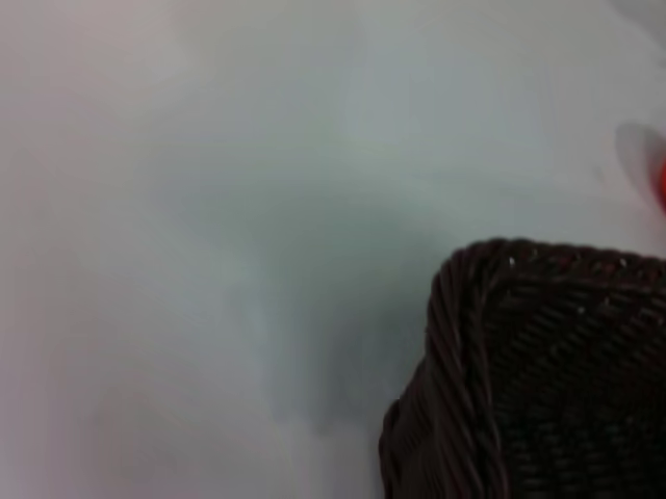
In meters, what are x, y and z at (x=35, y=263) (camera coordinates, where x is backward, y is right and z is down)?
(-0.269, -0.122, 0.005)

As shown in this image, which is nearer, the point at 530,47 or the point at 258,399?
the point at 258,399

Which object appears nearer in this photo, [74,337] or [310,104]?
[74,337]

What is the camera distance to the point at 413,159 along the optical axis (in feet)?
1.201

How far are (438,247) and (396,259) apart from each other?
0.027 meters

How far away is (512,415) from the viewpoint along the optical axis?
0.318 m

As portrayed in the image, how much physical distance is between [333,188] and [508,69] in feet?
0.599

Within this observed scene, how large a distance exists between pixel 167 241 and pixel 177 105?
8.1 cm

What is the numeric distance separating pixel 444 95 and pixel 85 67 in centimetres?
21.2

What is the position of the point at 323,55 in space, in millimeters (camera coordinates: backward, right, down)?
(-387, -2, -120)

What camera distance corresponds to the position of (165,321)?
0.903 ft

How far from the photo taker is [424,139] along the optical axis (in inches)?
14.84

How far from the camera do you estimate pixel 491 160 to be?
15.22 inches

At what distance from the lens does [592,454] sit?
1.055 ft

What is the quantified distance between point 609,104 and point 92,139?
35.1 cm

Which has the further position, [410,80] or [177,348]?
[410,80]

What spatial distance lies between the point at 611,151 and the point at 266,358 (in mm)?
287

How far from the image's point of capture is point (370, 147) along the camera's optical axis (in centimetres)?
36.0

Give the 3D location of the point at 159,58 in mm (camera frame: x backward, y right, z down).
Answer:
(-343, -89, -104)

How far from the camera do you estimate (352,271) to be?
315 mm

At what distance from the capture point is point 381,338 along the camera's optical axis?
1.001 feet
